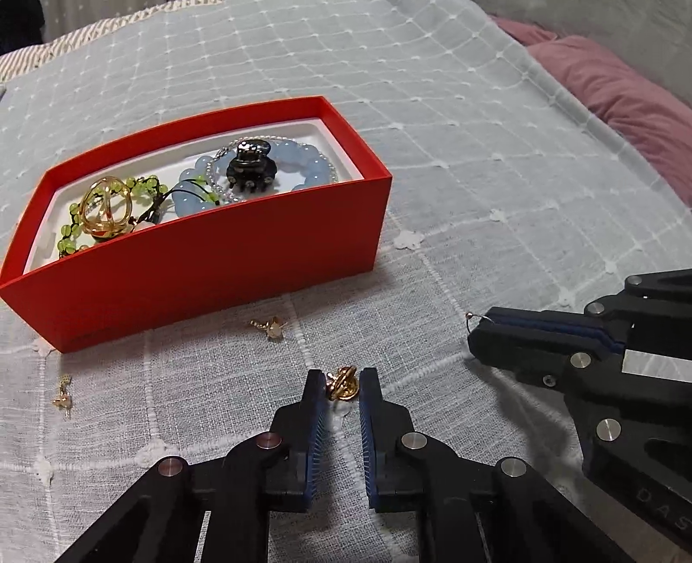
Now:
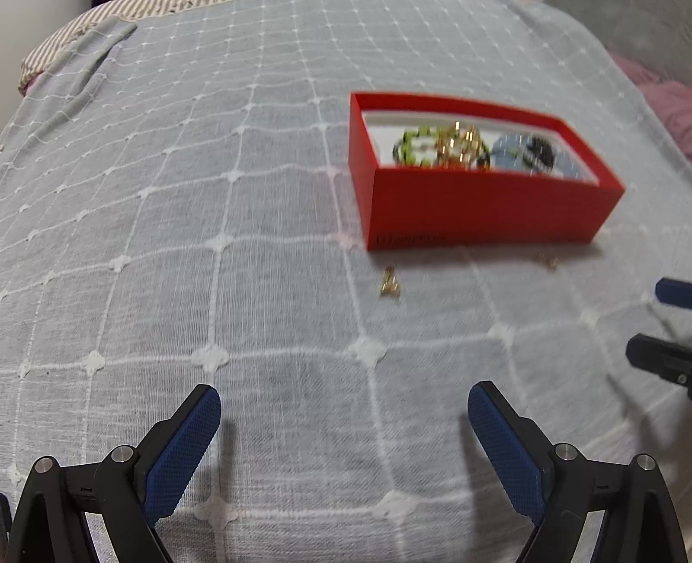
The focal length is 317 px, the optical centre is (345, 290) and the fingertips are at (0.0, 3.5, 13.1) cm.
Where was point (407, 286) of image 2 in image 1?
[78, 396]
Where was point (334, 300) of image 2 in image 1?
[27, 415]
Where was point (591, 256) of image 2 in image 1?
[367, 293]
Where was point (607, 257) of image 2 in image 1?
[401, 287]
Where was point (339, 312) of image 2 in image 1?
[30, 427]
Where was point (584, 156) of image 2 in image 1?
[345, 143]
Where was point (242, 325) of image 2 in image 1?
out of view
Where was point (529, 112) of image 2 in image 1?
[259, 108]
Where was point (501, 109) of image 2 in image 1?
[214, 121]
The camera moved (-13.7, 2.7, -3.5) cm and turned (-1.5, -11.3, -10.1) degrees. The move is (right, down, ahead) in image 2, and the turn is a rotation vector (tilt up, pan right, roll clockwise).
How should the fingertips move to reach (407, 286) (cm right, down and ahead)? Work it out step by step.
Match in image 1: (78, 396)
Lens distortion: too large to triangulate
Estimated depth ≈ 15.8 cm
Right of the camera = (x − centre x) × depth / focal length = (407 − 345) × 15.8 / 317 = 3.1 cm
Down from the camera = (y − centre y) × depth / focal length = (286 − 290) × 15.8 / 317 = -0.2 cm
From the fingertips = (right, down, depth) − fingertips = (3.1, -0.2, 15.8) − (0.0, 3.5, 13.1) = (3.1, -3.7, 2.7) cm
Between the fingers? no
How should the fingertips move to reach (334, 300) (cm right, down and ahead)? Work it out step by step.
Match in image 1: (27, 415)
Lens distortion: too large to triangulate
Estimated depth ≈ 15.1 cm
Right of the camera = (x − centre x) × depth / focal length = (334 − 345) × 15.1 / 317 = -0.5 cm
Down from the camera = (y − centre y) × depth / focal length = (300 − 290) × 15.1 / 317 = 0.5 cm
From the fingertips = (right, down, depth) − fingertips = (-0.5, 0.5, 15.1) − (0.0, 3.5, 13.1) = (-0.5, -3.0, 2.0) cm
Between the fingers? no
